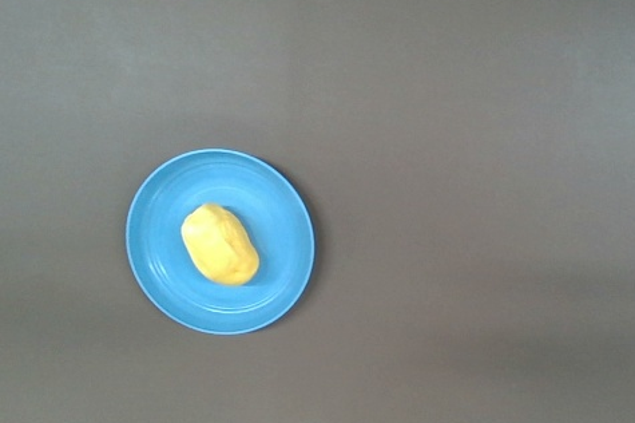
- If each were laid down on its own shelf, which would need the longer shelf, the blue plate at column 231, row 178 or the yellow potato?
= the blue plate
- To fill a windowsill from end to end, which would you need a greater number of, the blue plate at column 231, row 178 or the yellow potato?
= the yellow potato
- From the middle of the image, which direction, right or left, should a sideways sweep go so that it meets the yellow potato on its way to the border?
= left
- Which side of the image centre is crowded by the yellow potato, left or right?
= left
